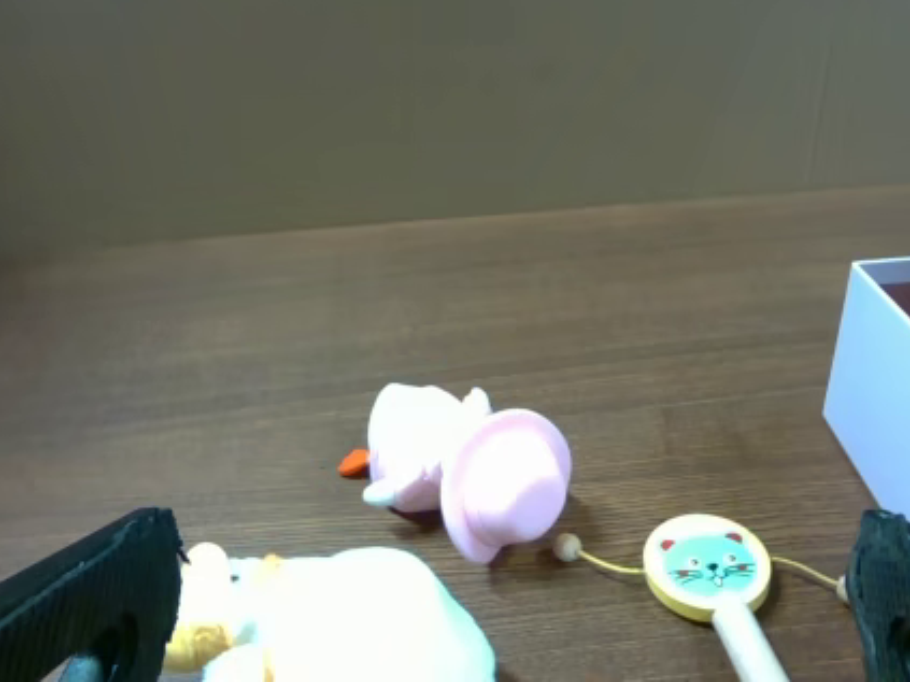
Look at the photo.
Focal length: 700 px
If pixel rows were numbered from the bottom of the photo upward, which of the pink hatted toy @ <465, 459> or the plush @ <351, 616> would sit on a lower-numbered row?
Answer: the plush
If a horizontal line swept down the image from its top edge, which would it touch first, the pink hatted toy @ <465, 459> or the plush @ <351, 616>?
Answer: the pink hatted toy
